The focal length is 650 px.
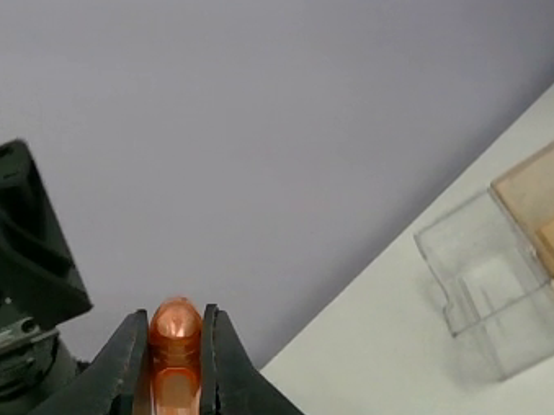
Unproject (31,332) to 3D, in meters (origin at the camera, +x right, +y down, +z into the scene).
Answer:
(-0.097, 0.050, 0.246)

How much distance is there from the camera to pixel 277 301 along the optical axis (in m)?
0.770

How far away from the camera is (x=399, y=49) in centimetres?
74.8

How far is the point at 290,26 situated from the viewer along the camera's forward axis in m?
0.704

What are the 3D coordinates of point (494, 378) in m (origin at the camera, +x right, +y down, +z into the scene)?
(0.169, 0.135, 0.520)

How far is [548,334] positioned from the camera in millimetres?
490

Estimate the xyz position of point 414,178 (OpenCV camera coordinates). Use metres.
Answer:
(0.160, -0.033, 0.788)

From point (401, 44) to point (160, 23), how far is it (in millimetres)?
269

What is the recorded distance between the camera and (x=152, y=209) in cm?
70.0

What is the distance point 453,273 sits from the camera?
0.636 m

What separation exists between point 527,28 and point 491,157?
0.160 meters

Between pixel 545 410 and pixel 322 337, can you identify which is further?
pixel 322 337

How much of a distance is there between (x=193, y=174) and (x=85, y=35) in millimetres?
182

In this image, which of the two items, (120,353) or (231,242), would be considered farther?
(231,242)

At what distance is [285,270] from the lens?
0.765 meters

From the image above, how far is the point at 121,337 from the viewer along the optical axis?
0.400 feet

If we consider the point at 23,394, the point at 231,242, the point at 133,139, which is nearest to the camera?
the point at 23,394

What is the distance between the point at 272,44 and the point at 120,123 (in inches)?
7.17

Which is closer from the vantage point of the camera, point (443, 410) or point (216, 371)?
point (216, 371)

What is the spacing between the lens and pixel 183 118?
69.0 cm

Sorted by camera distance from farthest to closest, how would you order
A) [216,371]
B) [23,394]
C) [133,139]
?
[133,139] → [23,394] → [216,371]

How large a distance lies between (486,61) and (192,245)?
1.313ft
